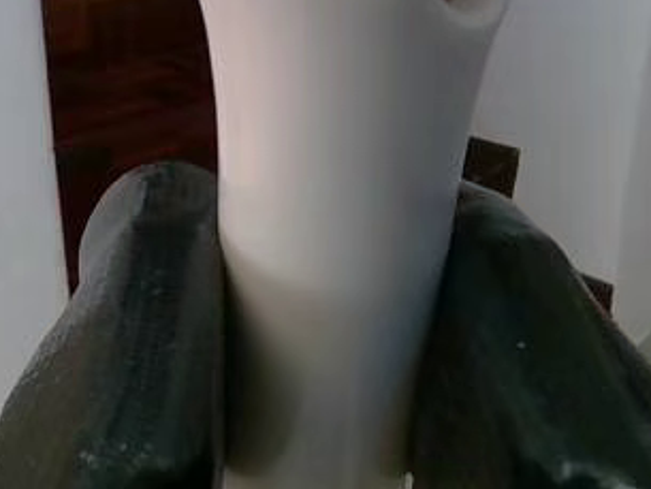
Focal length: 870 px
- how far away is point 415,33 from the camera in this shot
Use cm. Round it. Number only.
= 6
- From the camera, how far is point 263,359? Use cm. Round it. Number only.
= 8
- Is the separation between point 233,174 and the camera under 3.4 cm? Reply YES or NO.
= NO
